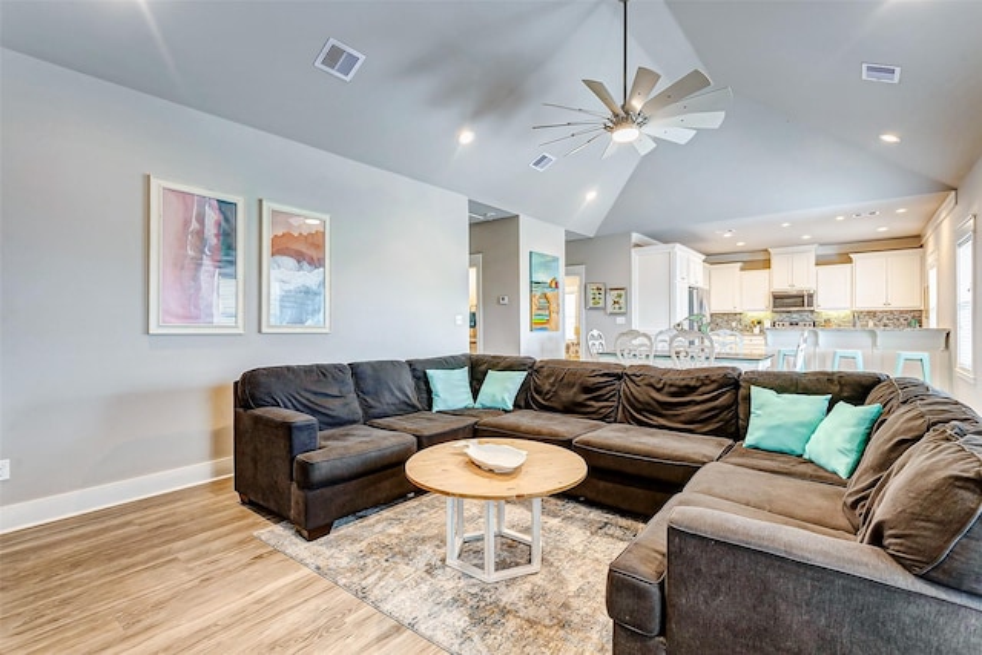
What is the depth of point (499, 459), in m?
2.292
